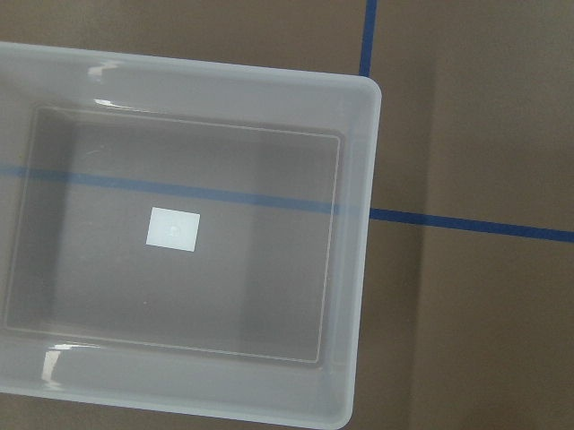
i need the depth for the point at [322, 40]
397 mm
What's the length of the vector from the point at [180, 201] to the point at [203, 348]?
136 mm
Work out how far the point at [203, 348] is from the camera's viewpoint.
377 mm
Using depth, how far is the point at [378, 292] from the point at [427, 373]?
84 mm
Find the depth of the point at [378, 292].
380 mm
